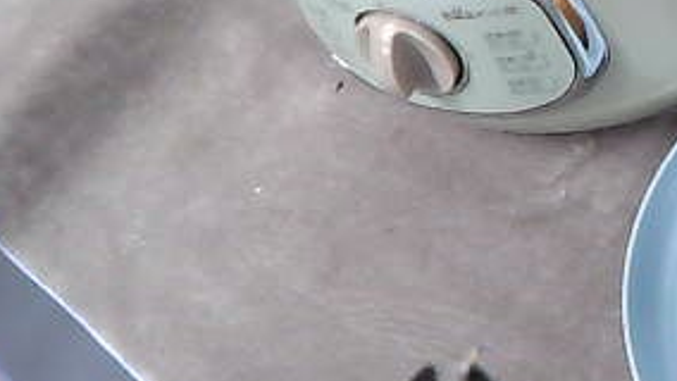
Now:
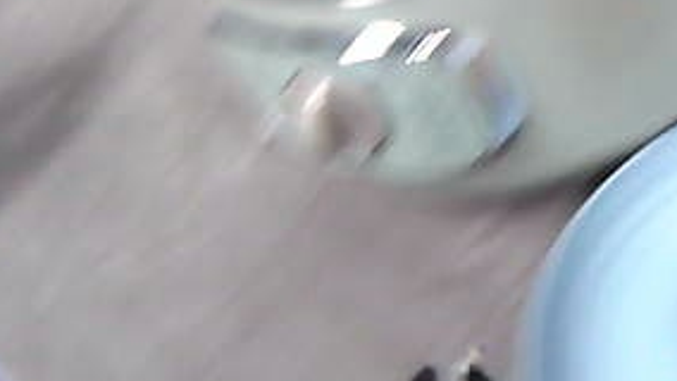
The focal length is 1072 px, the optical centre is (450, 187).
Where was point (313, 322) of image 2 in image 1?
[396, 264]
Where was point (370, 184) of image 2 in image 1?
[450, 120]
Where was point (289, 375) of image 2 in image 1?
[373, 318]
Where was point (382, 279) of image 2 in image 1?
[465, 219]
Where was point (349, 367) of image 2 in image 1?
[434, 310]
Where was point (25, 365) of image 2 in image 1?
[111, 309]
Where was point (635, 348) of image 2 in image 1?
out of view
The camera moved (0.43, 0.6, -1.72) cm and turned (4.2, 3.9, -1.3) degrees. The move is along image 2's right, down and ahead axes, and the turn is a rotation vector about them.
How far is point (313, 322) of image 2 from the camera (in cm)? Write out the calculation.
In image 1: (396, 264)
Lens distortion: small
Without the rotation = (396, 264) rotated by (-4.2, -3.9, 1.3) degrees = (319, 342)
Shift in y = 342 - 322 = 20 px
Pixels from centre = 342 - 187 = 155 px
Depth = (focal length · move down - pixels from centre · move ahead) / shift = (1072 · 0.6 - 155 · (-1.72)) / 20 = (643.2 - (-266.6)) / 20 = 909.8 / 20 = 45.5 cm
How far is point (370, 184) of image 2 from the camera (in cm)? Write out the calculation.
In image 1: (450, 120)
Lens distortion: small
Without the rotation = (450, 120) rotated by (-4.2, -3.9, 1.3) degrees = (378, 198)
Shift in y = 198 - 184 = 14 px
Pixels from centre = 198 - 187 = 11 px
Depth = (focal length · move down - pixels from centre · move ahead) / shift = (1072 · 0.6 - 11 · (-1.72)) / 14 = (643.2 - (-18.92)) / 14 = 662.12 / 14 = 47.3 cm
